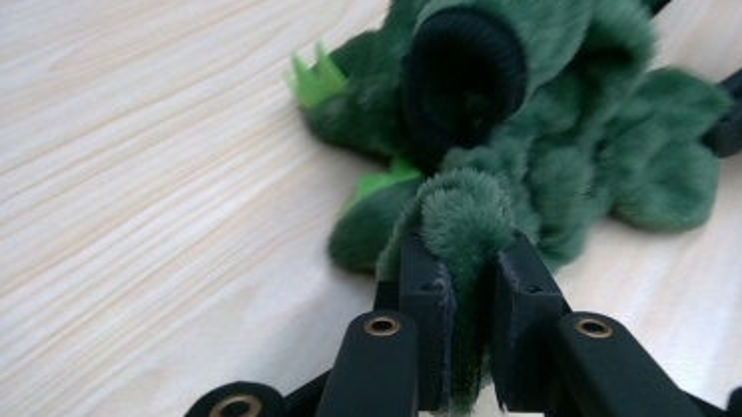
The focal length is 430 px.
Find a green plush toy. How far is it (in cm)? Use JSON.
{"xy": [501, 90], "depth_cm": 12.7}
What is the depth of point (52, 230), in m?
0.163
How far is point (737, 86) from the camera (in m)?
0.191
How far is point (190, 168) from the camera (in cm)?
18.6
